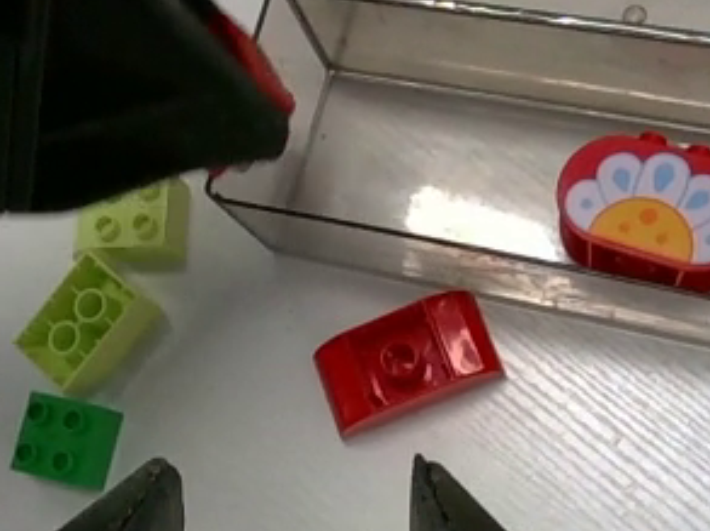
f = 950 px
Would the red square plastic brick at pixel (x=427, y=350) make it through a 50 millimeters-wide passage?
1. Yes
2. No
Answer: 1
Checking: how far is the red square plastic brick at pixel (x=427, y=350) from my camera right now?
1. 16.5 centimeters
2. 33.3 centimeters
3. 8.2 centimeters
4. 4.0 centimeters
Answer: 2
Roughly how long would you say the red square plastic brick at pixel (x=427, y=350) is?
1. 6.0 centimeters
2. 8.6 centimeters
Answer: 1
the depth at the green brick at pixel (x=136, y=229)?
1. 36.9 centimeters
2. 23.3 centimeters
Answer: 1
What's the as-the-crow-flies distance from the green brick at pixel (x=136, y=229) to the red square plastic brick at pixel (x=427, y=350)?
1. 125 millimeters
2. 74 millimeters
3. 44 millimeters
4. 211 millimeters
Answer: 1
